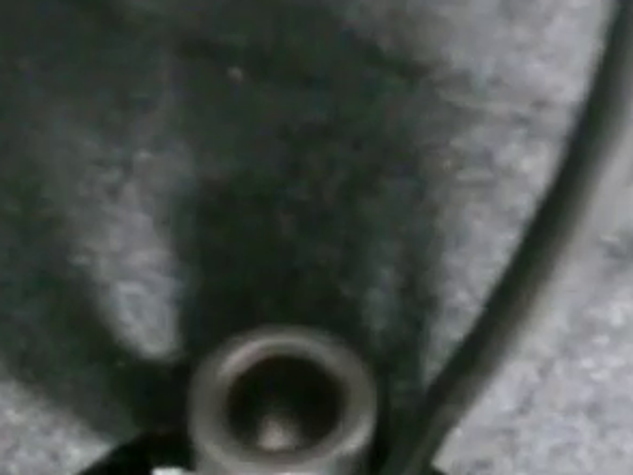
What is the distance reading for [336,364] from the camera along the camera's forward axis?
0.361 ft

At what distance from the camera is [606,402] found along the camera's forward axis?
15.2cm

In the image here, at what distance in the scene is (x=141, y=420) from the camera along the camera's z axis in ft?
0.518

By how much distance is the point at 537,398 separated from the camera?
0.152 metres

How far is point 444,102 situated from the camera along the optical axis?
0.134 meters
